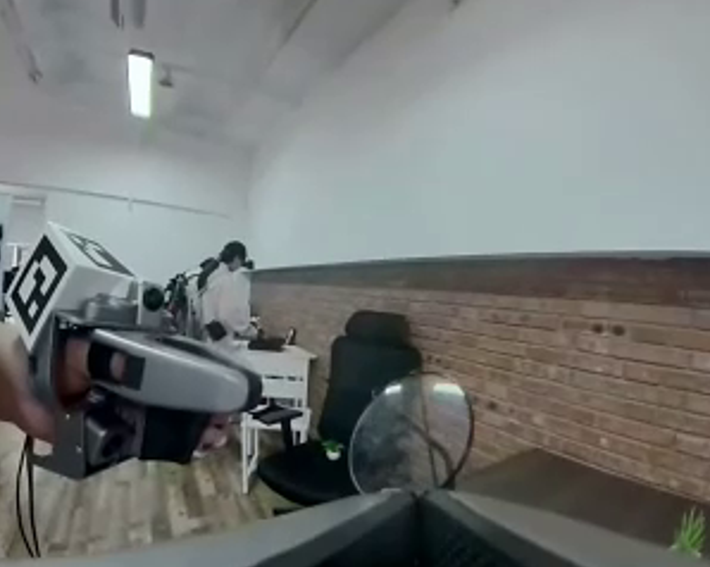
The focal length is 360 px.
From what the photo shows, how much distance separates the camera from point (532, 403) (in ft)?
3.767

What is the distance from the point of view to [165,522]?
1.596 metres

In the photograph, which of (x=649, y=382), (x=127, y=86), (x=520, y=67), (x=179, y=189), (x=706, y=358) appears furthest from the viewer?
(x=179, y=189)

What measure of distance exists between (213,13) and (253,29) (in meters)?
0.351

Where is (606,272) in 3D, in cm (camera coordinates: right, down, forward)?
(79.8, -4.8, 97.8)

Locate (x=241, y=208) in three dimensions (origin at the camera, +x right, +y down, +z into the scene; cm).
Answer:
(-157.4, -104.1, 497.5)

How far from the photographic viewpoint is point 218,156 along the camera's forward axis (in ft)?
15.879

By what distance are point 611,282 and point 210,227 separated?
482.2cm

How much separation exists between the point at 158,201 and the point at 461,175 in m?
4.408

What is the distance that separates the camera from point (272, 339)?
3172 millimetres

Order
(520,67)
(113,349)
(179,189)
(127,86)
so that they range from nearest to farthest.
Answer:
(113,349) < (520,67) < (127,86) < (179,189)

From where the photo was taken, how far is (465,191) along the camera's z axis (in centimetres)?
140.9

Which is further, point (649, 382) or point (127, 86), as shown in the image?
point (127, 86)

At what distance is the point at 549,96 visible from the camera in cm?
109.4

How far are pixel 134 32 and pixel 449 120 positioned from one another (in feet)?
9.219

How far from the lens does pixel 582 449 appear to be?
0.947 m

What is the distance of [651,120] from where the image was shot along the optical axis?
77.2 centimetres

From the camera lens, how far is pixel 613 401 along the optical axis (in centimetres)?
89.2

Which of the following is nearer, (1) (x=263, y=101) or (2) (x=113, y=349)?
(2) (x=113, y=349)

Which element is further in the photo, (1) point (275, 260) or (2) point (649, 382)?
(1) point (275, 260)

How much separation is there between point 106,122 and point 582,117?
5.382 meters

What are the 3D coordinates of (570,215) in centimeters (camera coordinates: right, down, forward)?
(66.0, -22.4, 98.6)

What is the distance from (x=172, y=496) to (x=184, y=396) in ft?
7.463
